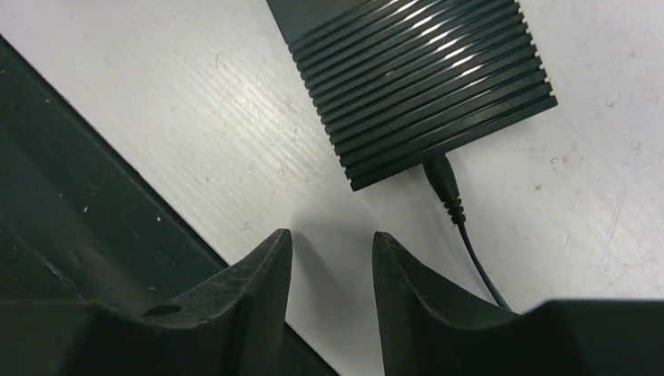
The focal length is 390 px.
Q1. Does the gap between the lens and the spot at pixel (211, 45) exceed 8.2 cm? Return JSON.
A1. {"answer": true}

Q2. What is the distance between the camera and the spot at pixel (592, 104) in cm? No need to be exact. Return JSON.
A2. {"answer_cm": 13}

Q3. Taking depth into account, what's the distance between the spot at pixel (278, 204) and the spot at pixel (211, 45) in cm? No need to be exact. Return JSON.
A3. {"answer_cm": 7}

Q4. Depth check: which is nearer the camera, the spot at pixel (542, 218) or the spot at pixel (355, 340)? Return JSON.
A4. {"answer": "spot at pixel (542, 218)"}

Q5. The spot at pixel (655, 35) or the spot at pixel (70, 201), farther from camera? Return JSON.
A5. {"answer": "spot at pixel (70, 201)"}

